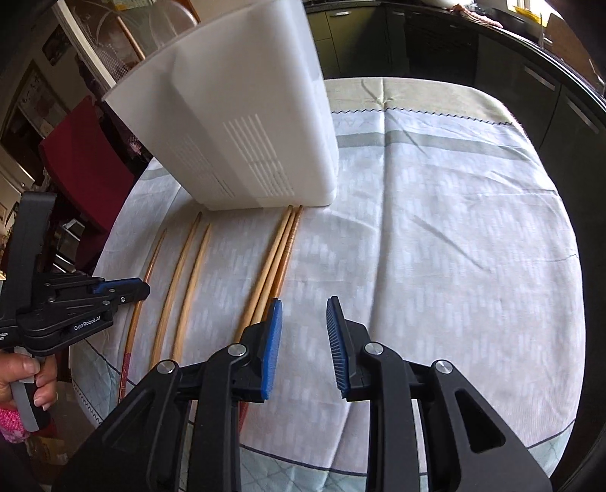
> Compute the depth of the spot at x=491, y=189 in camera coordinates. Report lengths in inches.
6.0 inches
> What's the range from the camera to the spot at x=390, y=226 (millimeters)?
165 millimeters
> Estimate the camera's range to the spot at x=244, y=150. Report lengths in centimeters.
13.9 centimeters
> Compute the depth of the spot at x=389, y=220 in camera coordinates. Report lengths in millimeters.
168 millimeters
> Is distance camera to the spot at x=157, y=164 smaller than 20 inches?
yes
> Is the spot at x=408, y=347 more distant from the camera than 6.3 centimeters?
yes
